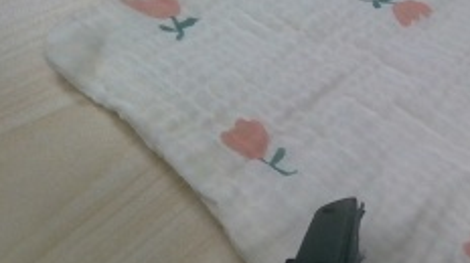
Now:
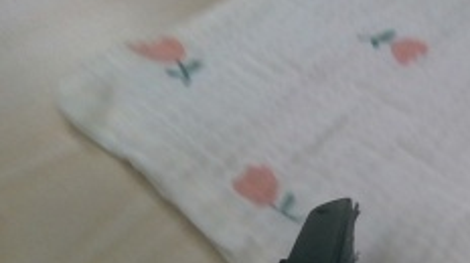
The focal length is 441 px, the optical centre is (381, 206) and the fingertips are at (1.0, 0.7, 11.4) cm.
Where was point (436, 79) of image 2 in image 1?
[439, 41]
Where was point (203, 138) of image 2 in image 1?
[194, 91]
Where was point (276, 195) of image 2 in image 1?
[266, 148]
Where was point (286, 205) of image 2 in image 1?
[276, 159]
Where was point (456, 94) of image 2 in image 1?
[459, 55]
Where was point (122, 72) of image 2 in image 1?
[114, 25]
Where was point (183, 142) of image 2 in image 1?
[172, 94]
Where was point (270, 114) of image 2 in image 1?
[264, 70]
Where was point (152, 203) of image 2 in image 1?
[138, 153]
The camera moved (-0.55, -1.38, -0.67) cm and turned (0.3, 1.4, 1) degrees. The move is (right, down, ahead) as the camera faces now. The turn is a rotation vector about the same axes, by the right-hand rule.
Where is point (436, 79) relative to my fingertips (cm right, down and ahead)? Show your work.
Match in image 1: (439, 41)
Lens distortion: small
With the camera's turn undone = (439, 41) rotated by (-0.3, -1.4, -1) degrees = (425, 43)
Disparity in y = 43 - 79 = -36 px
Pixels from centre = 43 - 206 = -163 px
Depth = (focal length × move down - pixels from centre × move ahead) / disparity = (441 × (-1.38) - (-163) × (-0.67)) / (-36) = (-608.58 - 109.21) / (-36) = -717.79 / (-36) = 19.9 cm
Right of the camera = (x - centre x) × depth / focal length = (436 - 381) × 19.9 / 441 = 2.5 cm
Down from the camera = (y - centre y) × depth / focal length = (79 - 206) × 19.9 / 441 = -5.7 cm
Offset = (right, down, depth) - fingertips = (2.5, -5.7, 19.9) - (1.0, 0.7, 11.4) = (1.5, -6.4, 8.5) cm
Would the fingertips close on that exact spot? no
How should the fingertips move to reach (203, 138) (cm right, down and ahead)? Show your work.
Match in image 1: (194, 91)
Lens distortion: small
With the camera's turn undone = (194, 91) rotated by (-0.3, -1.4, -1) degrees = (179, 96)
Disparity in y = 96 - 138 = -42 px
Pixels from centre = 96 - 206 = -110 px
Depth = (focal length × move down - pixels from centre × move ahead) / disparity = (441 × (-1.38) - (-110) × (-0.67)) / (-42) = (-608.58 - 73.7) / (-42) = -682.28 / (-42) = 16.2 cm
Right of the camera = (x - centre x) × depth / focal length = (203 - 381) × 16.2 / 441 = -6.5 cm
Down from the camera = (y - centre y) × depth / focal length = (138 - 206) × 16.2 / 441 = -2.5 cm
Offset = (right, down, depth) - fingertips = (-6.5, -2.5, 16.2) - (1.0, 0.7, 11.4) = (-7.5, -3.2, 4.8) cm
Would the fingertips close on that exact spot? no
